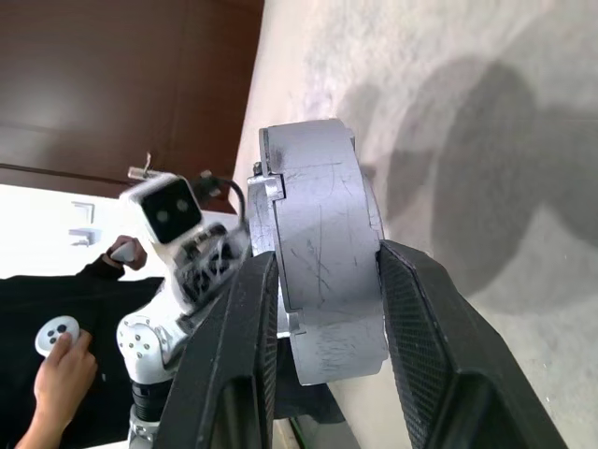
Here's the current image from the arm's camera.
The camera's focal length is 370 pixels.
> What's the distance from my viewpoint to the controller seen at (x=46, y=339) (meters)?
I'd estimate 0.748 meters.
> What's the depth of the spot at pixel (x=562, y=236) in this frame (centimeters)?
The camera is 12.4 centimeters from the spot at pixel (x=562, y=236).
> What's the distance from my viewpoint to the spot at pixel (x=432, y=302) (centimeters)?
It's 7.0 centimeters away.
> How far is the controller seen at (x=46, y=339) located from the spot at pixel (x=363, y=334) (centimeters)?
Approximately 85.6 centimeters.
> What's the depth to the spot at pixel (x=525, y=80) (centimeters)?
It's roughly 14.3 centimeters from the lens.
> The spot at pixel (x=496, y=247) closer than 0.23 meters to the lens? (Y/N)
Y
